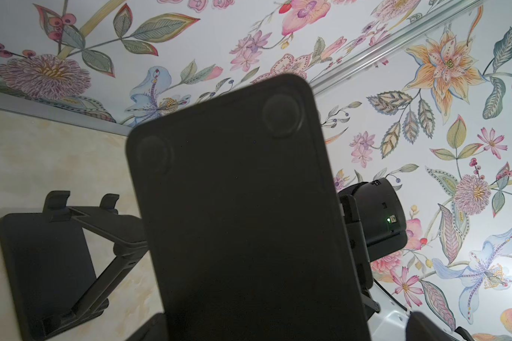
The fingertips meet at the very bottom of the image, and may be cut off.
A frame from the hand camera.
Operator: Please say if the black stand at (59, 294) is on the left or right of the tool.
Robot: left
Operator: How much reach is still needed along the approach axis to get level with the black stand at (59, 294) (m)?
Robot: 0.114
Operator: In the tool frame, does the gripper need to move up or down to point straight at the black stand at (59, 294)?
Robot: down
